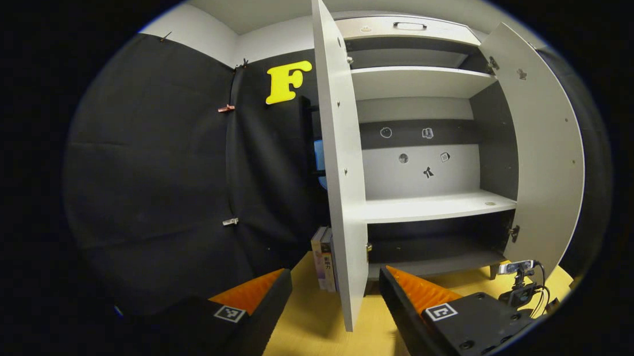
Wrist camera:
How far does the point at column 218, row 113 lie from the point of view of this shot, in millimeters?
I'd say 852 millimeters.
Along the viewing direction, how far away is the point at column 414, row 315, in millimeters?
The depth is 60 millimeters.
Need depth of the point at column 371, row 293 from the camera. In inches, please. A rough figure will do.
I'd estimate 19 inches.
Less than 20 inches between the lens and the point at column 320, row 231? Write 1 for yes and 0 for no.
0
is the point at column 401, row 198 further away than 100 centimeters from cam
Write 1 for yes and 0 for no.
0
